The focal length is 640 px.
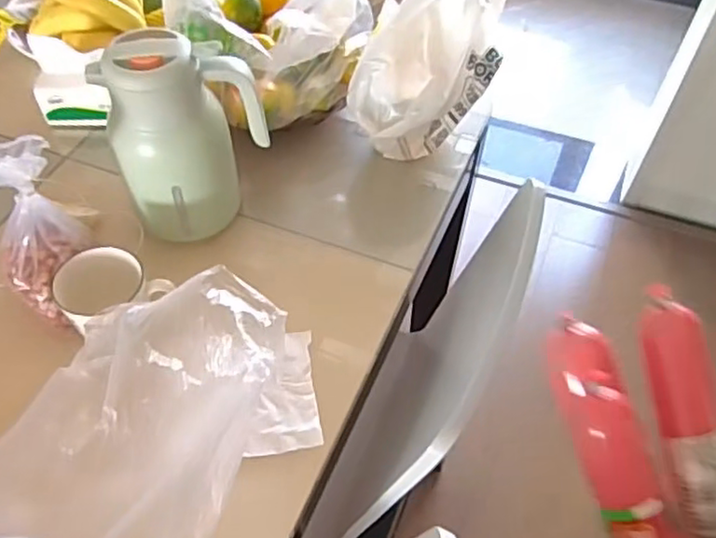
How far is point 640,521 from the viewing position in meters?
0.218

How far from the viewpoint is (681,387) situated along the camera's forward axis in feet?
0.789

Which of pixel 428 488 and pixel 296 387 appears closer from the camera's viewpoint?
pixel 296 387

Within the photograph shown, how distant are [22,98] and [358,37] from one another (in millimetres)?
520

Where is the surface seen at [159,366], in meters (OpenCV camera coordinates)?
(-0.173, 0.086, 0.548)

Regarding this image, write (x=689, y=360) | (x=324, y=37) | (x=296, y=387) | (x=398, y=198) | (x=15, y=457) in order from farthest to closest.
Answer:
(x=398, y=198) > (x=324, y=37) > (x=296, y=387) > (x=15, y=457) > (x=689, y=360)

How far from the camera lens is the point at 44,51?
902 mm

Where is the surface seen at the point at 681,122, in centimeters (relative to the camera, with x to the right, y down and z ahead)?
(84.0, -37.4, 172.0)

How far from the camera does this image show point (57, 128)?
0.951 m

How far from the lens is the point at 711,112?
1639mm

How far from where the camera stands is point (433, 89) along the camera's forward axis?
0.815 metres

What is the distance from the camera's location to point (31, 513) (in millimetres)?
530

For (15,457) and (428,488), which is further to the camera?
(428,488)

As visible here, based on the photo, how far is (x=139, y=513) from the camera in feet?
1.537

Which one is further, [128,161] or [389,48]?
[389,48]

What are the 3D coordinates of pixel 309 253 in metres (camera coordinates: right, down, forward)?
(-0.065, -0.018, 0.844)

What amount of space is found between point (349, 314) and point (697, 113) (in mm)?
1280

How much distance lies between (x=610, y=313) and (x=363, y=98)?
1392 millimetres

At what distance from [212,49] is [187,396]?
375mm

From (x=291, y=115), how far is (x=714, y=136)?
49.51 inches

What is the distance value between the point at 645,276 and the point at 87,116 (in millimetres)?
1556

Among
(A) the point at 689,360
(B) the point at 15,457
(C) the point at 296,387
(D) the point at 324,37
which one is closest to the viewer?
(A) the point at 689,360

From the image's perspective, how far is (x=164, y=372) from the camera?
54.7 centimetres
